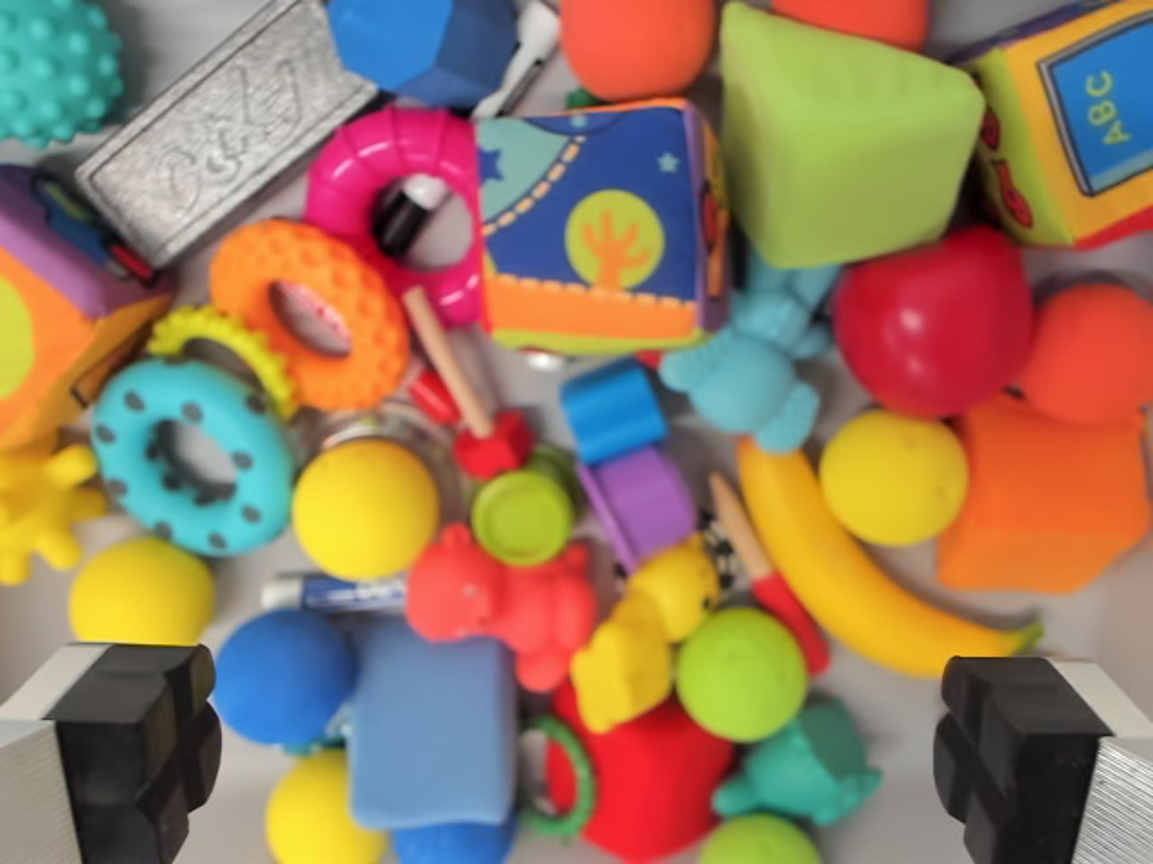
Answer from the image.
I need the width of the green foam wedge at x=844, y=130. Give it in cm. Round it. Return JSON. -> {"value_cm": 9}
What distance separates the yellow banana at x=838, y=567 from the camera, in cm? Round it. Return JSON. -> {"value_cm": 42}
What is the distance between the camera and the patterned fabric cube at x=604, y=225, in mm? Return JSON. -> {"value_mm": 314}
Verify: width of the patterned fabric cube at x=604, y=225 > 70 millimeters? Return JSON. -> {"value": true}
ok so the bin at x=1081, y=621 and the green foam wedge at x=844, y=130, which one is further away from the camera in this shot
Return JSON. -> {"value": "bin"}
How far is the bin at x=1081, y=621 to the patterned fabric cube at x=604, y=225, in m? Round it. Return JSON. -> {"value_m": 0.33}
